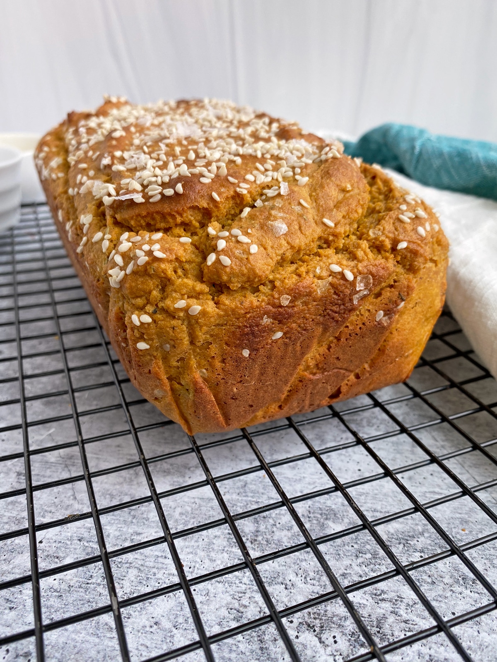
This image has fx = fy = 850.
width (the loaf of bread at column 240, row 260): 10.9 cm
